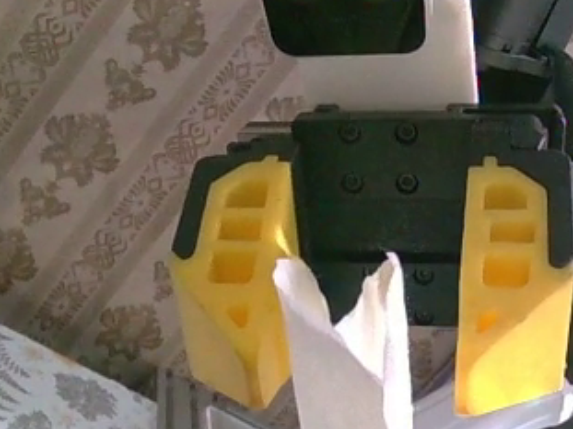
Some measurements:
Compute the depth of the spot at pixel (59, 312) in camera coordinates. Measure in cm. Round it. 74 cm.
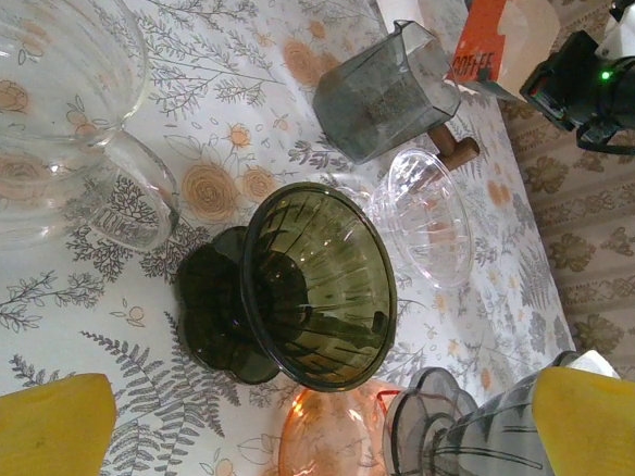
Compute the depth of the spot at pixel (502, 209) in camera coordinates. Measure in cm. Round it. 61 cm.
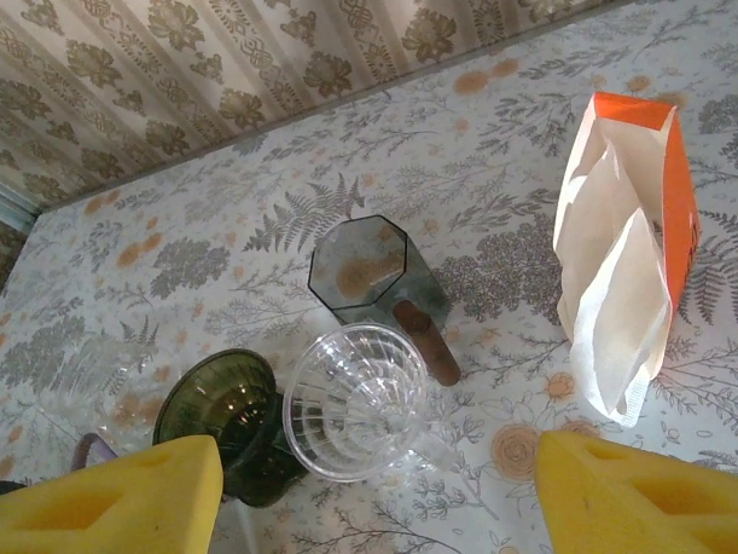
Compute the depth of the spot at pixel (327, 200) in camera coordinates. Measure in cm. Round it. 54 cm.
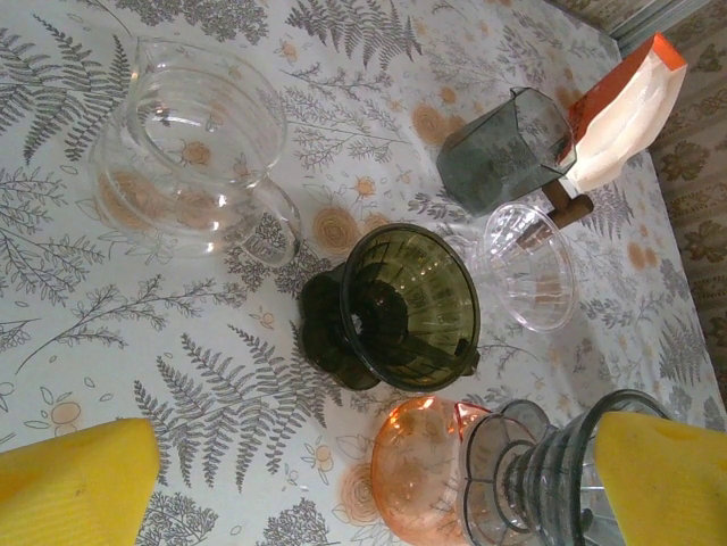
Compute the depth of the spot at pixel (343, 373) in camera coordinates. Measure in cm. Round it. 32 cm.
